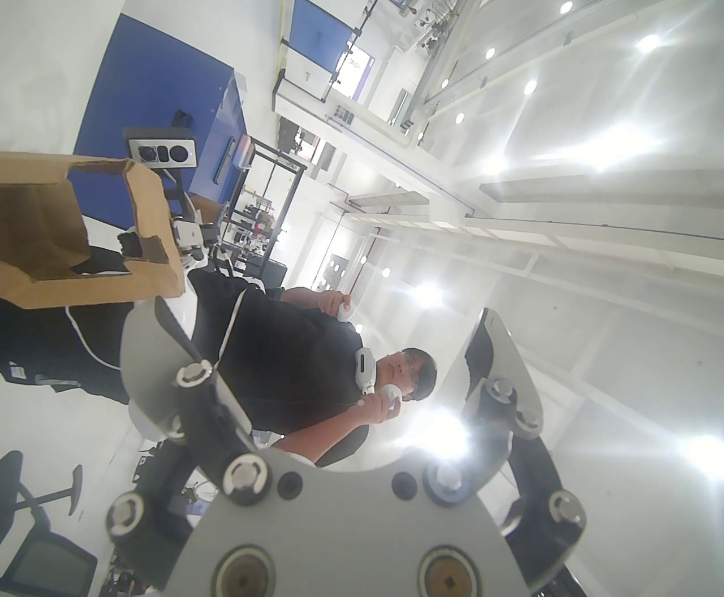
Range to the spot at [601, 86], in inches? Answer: Its depth is about 126.3 inches.
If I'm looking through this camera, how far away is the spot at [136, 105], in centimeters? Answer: That's 49.7 centimeters.
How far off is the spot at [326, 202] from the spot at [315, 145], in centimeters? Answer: That's roughly 143.0 centimeters.
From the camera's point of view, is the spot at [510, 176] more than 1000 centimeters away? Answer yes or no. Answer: no
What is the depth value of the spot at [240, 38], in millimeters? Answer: Around 2634 millimeters.
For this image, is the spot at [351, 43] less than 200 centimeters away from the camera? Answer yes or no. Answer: no
